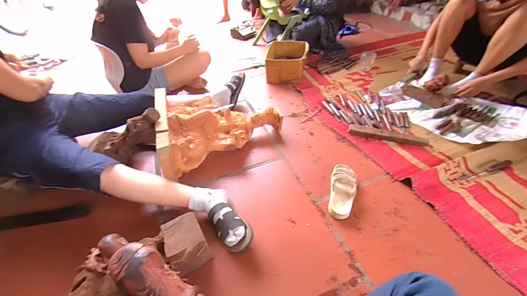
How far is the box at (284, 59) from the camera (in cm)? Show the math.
Opposite edges: (265, 62), (306, 62)
True size across the line of sight ≈ 26.8 cm
Apparent size = 306 − 265 = 41 px
Focal length ≈ 230 px
Distance from the camera = focal length × true size / apparent size = 230 × 26.8 / 41 = 150.3 cm
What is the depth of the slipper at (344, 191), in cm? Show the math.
Opposite edges: (345, 164), (340, 219)
True size across the line of sight ≈ 20.2 cm
Apparent size = √((345 − 340)² + (219 − 164)²) = 55 px
Distance from the camera = focal length × true size / apparent size = 230 × 20.2 / 55 = 84.5 cm
